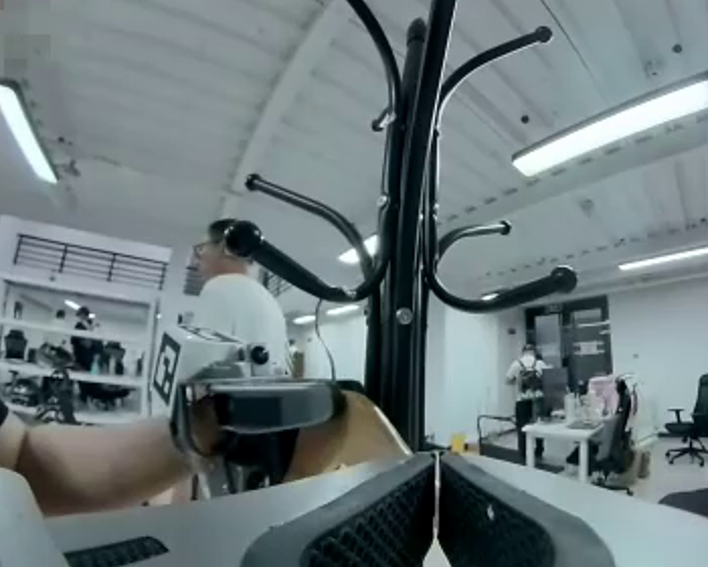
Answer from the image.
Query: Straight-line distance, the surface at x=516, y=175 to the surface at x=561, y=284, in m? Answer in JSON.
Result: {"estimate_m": 2.55}
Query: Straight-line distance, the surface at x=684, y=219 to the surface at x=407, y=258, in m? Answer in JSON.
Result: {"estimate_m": 4.05}
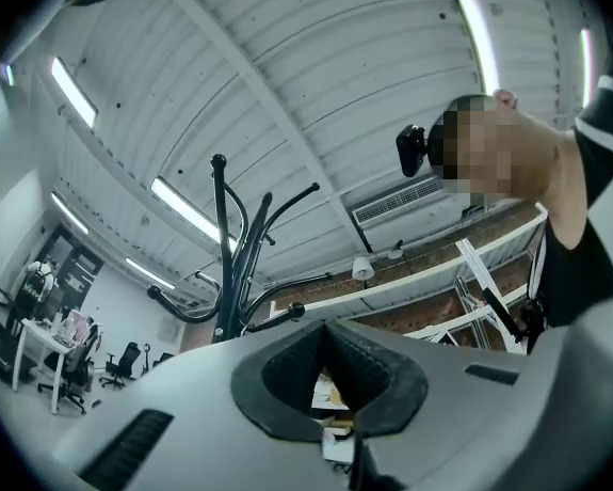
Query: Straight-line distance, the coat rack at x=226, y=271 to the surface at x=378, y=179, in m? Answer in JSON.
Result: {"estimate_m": 1.78}
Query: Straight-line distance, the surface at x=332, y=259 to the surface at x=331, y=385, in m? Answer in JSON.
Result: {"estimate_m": 1.81}
